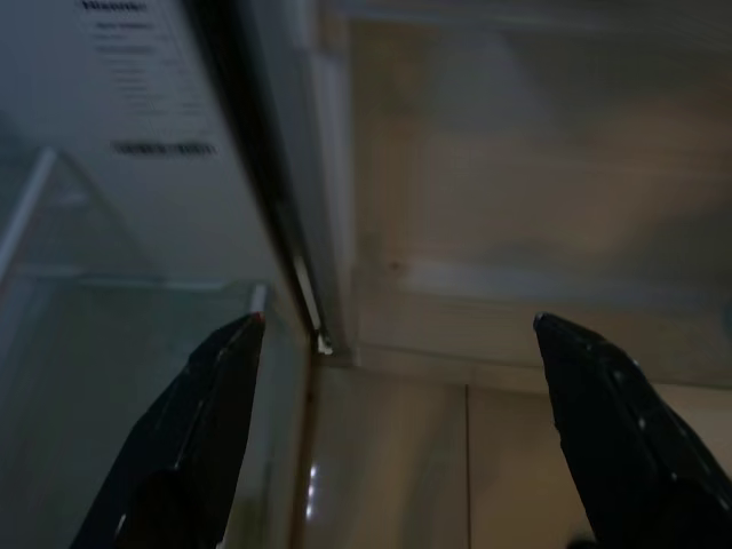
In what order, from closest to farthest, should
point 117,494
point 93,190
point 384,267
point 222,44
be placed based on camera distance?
1. point 117,494
2. point 222,44
3. point 93,190
4. point 384,267

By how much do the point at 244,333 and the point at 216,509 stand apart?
1.31 inches

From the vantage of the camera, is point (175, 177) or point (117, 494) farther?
point (175, 177)

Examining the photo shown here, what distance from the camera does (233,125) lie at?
215 millimetres

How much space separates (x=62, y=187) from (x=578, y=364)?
0.912ft

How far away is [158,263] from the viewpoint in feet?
1.098

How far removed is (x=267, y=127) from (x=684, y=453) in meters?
0.208

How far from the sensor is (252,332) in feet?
0.328

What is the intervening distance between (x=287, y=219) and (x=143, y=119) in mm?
105

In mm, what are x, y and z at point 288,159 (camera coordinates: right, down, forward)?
(-40, -59, 236)

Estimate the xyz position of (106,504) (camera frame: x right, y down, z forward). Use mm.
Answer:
(-35, 31, 61)

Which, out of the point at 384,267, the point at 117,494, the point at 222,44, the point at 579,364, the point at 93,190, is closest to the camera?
the point at 117,494

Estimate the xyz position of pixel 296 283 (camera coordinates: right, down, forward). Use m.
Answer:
(-0.059, 0.008, 0.392)

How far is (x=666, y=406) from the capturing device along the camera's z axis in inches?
2.84

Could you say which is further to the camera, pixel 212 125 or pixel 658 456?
pixel 212 125

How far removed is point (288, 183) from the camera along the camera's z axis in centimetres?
25.5

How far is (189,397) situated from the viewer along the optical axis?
2.95 inches

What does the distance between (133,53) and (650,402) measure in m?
0.206

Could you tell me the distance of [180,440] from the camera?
0.223 ft

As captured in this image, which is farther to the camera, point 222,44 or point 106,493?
point 222,44

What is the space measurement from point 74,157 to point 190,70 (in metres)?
0.093

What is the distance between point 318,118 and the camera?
0.206 metres

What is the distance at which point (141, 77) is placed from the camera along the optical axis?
0.620 ft
